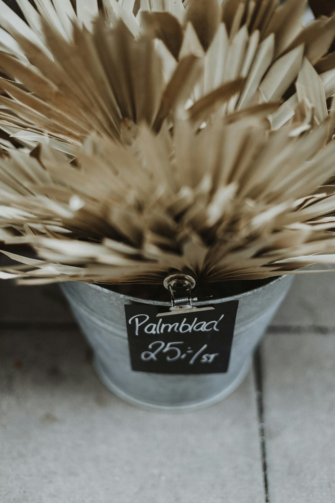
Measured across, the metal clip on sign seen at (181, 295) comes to 4.9 centimeters.
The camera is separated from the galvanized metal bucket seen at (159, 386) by 90.8 centimeters.
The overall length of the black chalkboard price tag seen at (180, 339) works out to 12.2 centimeters.
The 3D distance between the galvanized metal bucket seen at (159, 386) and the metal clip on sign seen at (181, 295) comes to 24.3 centimeters.
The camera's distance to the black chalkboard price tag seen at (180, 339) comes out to 79.7 centimeters.
